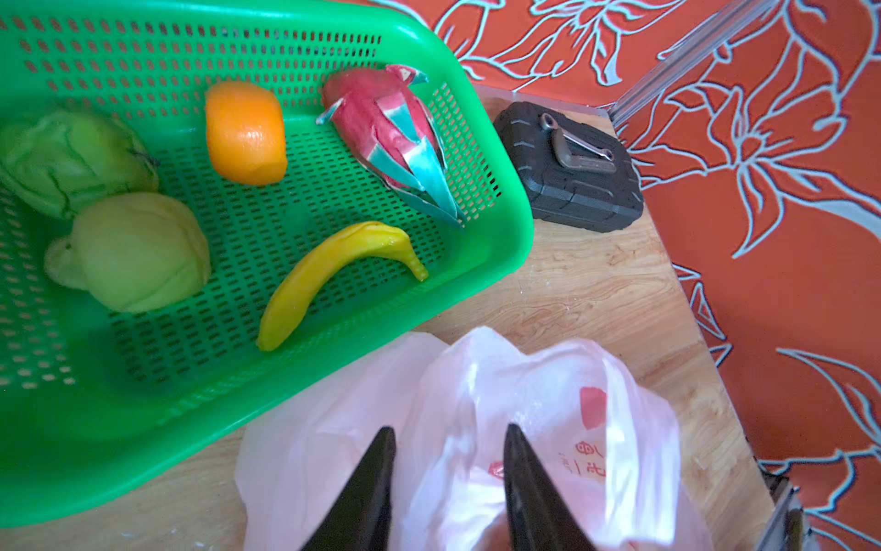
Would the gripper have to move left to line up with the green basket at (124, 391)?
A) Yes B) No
A)
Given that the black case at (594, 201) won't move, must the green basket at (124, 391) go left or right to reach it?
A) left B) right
B)
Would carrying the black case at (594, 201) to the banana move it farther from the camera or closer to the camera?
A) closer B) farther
A)
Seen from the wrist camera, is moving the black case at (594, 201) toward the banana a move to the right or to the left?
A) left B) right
A)
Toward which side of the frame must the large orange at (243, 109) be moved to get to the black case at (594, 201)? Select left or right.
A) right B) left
A)
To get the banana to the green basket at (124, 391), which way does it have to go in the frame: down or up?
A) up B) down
B)
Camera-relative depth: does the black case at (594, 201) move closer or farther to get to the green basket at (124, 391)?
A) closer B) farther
A)
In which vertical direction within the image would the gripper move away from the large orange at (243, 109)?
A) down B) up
A)
